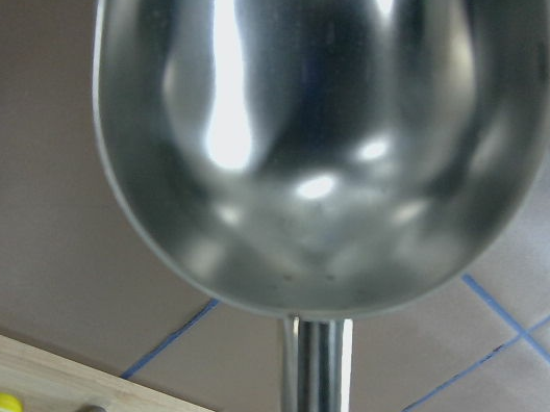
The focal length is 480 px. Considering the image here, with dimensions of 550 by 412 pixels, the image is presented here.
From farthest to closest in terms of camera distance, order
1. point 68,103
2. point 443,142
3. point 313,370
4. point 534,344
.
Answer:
point 534,344, point 68,103, point 443,142, point 313,370

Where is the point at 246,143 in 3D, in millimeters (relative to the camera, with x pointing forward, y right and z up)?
(125, -7, 16)

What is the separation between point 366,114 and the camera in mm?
127

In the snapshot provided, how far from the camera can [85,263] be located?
0.419 meters

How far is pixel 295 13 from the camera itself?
0.126 meters

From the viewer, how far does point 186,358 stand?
526 mm

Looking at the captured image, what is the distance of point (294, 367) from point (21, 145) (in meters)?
0.309

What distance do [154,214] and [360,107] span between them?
0.060 metres

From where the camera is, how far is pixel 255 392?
0.597 metres

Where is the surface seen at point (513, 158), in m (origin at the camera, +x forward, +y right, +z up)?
(0.131, 0.064, 0.013)

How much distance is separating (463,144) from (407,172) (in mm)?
17

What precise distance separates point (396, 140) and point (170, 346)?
0.441 metres

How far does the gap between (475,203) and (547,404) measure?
88.5cm

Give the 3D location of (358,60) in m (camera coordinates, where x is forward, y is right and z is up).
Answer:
(0.127, 0.022, 0.038)

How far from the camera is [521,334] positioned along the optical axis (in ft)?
2.177

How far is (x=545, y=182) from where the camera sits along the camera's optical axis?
49.5cm

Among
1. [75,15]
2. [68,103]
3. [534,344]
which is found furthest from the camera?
[534,344]

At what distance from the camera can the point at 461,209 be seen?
0.126 metres

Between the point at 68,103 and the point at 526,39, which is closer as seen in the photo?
the point at 526,39

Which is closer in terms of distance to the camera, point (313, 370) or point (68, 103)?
point (313, 370)

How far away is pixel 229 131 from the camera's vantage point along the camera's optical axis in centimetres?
12.5

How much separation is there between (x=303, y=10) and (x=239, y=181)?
0.047m

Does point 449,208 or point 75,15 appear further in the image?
point 75,15
